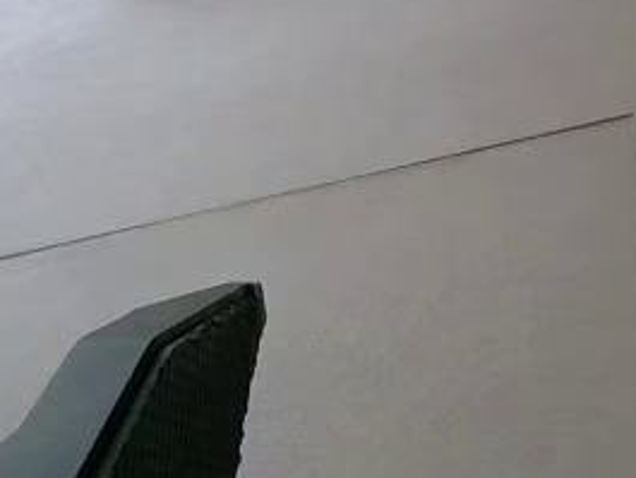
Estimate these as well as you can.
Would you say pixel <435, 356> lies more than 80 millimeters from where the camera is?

Yes.

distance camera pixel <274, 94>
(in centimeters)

~27.5 centimeters.

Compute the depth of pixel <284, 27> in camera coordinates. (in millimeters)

~311 millimeters.

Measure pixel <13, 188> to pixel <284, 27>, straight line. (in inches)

~3.9 inches.

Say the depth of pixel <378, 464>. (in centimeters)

~16.4 centimeters.

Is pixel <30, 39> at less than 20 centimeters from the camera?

No.

